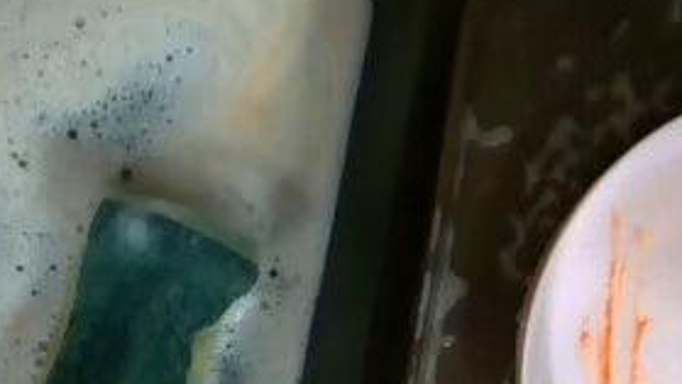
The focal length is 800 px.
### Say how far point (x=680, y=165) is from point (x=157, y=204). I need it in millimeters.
186 mm

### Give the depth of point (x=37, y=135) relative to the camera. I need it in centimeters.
24.4 cm

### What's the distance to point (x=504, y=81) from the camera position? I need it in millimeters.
290 mm

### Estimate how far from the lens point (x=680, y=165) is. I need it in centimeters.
30.6 cm

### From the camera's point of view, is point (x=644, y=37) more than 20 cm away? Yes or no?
yes

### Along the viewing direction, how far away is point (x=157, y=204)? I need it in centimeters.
25.5 cm

